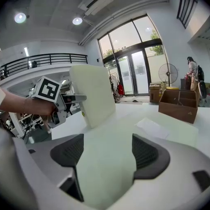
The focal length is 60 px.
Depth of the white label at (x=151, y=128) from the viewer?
0.21 metres
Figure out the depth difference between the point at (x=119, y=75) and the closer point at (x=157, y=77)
1.15 metres
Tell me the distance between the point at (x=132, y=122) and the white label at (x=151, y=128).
0.09 metres
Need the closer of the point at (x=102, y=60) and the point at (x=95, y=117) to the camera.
The point at (x=95, y=117)
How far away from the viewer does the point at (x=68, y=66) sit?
2.91 metres
